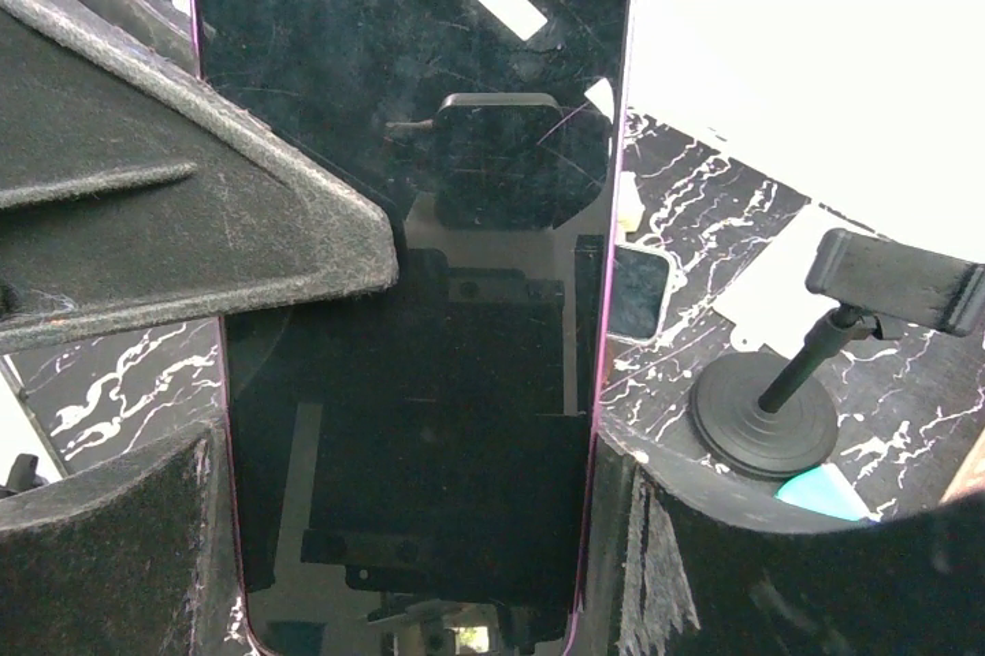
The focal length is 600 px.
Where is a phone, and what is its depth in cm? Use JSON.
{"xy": [412, 390], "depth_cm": 10.9}
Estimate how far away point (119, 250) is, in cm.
9.9
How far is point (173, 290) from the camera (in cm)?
10.0
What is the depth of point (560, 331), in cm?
10.5
